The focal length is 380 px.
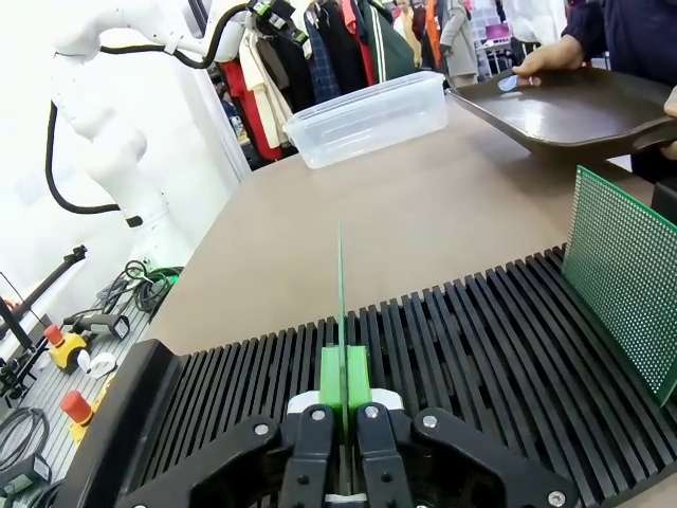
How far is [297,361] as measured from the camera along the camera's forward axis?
9.63 inches

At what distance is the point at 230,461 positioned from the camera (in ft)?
0.285

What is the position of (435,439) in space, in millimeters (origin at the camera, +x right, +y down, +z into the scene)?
(26, 48, 93)

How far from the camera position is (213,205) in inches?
76.00

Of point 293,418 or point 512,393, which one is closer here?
point 293,418

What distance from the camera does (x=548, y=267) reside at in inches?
9.20

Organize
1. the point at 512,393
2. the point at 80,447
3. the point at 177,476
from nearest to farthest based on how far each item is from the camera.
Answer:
the point at 177,476, the point at 512,393, the point at 80,447

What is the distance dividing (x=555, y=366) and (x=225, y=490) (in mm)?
165

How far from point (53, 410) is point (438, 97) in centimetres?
95.0

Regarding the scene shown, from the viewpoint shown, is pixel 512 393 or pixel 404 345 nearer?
pixel 512 393

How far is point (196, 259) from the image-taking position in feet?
1.767

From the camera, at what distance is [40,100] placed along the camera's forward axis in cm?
155.9

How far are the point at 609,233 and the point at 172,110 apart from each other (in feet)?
6.456

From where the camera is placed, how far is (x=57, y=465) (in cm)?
41.9

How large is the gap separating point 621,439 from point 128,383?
0.305 m

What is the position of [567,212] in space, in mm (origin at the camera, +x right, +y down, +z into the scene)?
(209, -46, 303)

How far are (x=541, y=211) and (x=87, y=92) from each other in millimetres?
918

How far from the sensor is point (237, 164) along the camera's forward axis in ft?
7.051

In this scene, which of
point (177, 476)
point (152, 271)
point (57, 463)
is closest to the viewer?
point (177, 476)

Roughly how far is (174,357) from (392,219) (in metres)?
0.264

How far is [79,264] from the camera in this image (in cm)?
104.9

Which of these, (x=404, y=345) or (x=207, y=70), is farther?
(x=207, y=70)

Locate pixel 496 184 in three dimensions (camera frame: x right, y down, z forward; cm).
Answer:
(17.9, -8.9, 40.4)
